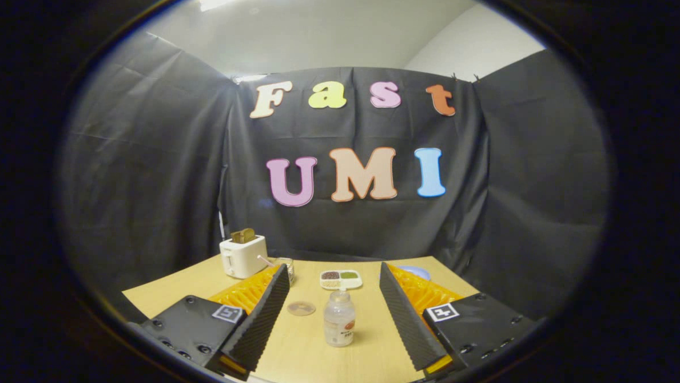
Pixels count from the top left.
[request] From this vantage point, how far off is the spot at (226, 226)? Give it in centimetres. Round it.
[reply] Roughly 104 centimetres.
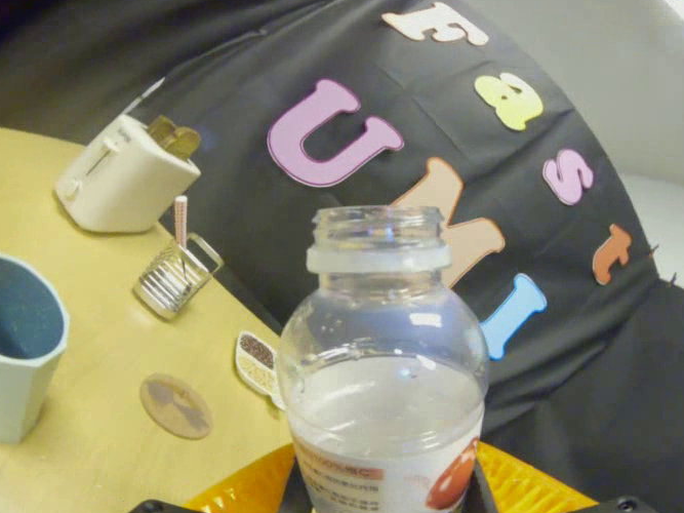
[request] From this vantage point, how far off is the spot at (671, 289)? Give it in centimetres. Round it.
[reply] Roughly 89 centimetres.
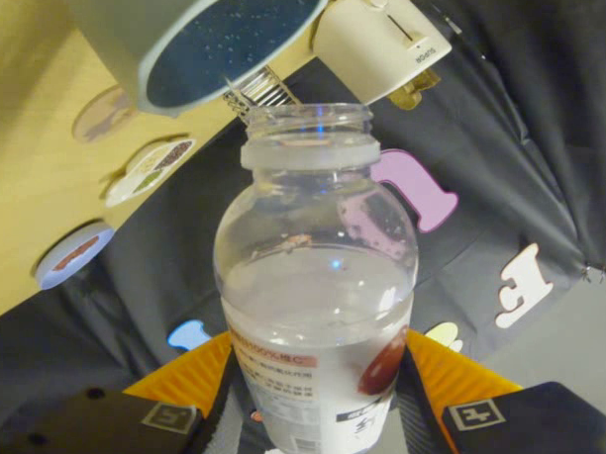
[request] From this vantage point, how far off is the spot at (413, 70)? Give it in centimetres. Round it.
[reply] Roughly 35 centimetres.
